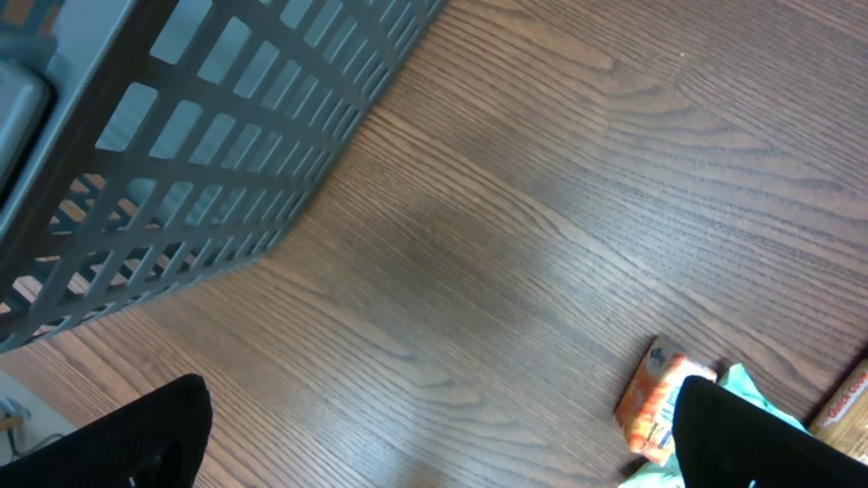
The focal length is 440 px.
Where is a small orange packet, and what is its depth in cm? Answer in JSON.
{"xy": [646, 407], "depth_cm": 29.7}
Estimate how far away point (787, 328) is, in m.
0.324
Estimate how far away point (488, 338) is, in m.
0.363
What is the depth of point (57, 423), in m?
0.442
